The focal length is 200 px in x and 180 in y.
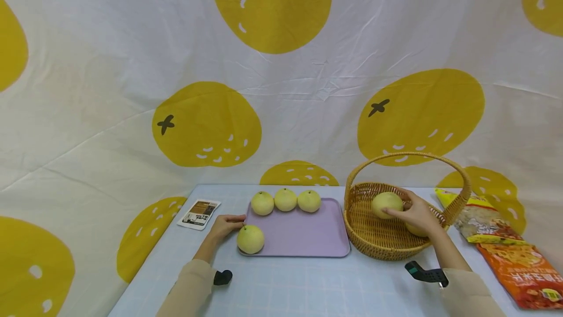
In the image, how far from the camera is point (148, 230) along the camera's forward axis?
580 millimetres

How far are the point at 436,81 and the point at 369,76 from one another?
176 millimetres

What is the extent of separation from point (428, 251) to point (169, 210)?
2.488 ft

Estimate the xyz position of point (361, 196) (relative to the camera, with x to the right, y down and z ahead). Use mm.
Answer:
(264, 145, 681)

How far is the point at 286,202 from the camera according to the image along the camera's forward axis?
0.654m

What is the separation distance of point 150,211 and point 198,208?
149mm

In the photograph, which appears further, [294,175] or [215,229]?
[294,175]

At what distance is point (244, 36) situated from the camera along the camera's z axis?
19.09 inches

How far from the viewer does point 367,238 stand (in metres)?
0.559

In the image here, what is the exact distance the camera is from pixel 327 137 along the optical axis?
643mm

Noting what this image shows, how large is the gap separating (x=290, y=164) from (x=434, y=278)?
0.487 meters

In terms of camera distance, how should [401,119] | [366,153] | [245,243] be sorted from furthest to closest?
[366,153] → [401,119] → [245,243]

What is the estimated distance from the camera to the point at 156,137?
56.6cm

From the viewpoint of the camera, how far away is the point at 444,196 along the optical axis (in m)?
0.647

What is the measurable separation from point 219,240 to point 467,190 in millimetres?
603

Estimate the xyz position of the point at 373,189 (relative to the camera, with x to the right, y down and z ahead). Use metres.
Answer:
(0.301, 0.119, 0.675)

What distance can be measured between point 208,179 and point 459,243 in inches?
32.45

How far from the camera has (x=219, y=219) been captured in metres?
0.587

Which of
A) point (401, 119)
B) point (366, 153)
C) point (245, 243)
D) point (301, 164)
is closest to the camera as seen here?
point (245, 243)

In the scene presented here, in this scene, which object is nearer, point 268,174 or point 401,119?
point 401,119

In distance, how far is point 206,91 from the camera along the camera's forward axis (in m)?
0.566

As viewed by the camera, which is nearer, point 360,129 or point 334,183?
point 360,129

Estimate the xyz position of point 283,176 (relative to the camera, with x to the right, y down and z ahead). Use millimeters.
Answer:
(6, 78, 767)
